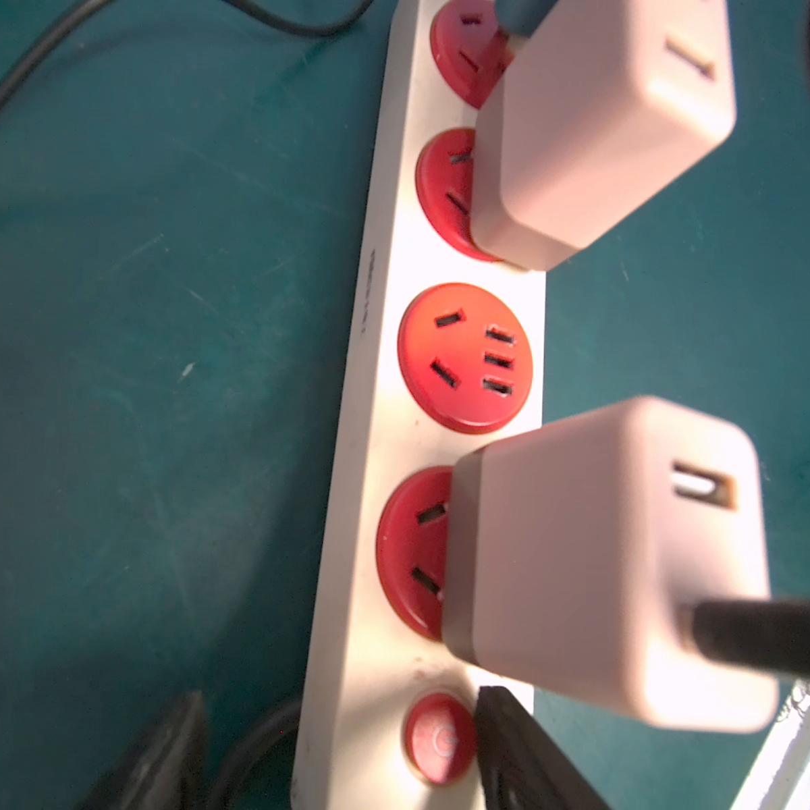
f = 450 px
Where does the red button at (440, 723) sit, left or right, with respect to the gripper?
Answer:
It's right for the red button at (440, 723).
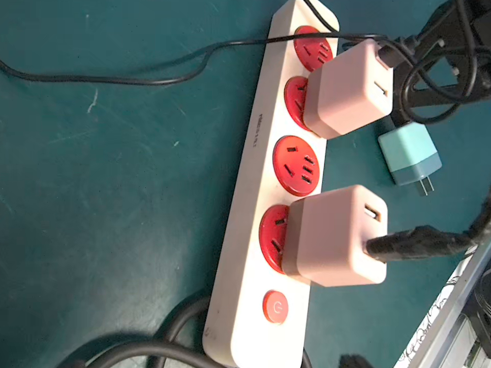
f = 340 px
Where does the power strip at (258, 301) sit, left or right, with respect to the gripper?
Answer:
It's right for the power strip.
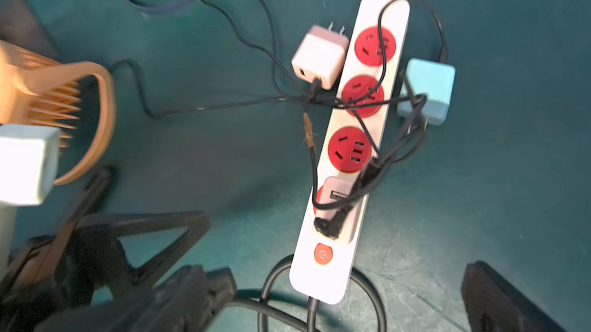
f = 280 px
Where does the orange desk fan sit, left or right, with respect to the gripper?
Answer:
It's left for the orange desk fan.
